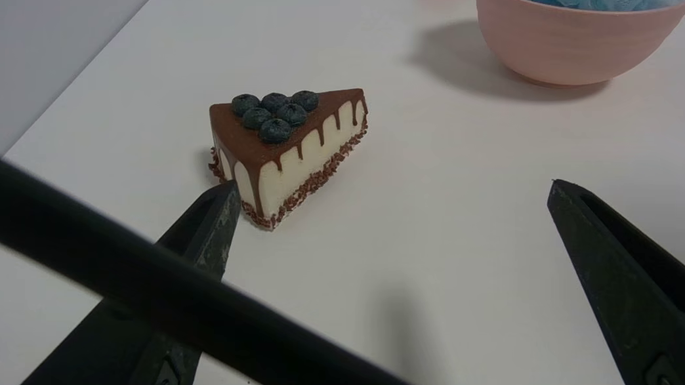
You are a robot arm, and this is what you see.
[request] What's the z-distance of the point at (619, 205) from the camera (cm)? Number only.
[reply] 23
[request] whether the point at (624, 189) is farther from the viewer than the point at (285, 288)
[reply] Yes.
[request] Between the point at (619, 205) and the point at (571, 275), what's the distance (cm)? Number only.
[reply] 6
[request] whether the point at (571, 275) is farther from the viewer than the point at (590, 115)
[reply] No.
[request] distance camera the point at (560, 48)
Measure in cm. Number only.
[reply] 27
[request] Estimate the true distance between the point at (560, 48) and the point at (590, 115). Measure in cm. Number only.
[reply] 6
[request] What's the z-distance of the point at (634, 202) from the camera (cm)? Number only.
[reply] 23
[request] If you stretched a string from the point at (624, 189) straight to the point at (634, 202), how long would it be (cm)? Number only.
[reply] 1
